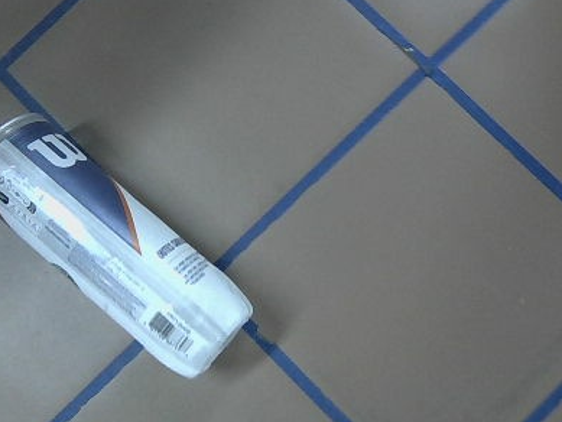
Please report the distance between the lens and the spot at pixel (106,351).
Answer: 19.9 inches
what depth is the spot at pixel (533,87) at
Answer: 20.6 inches
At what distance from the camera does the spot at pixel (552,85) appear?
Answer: 20.6 inches
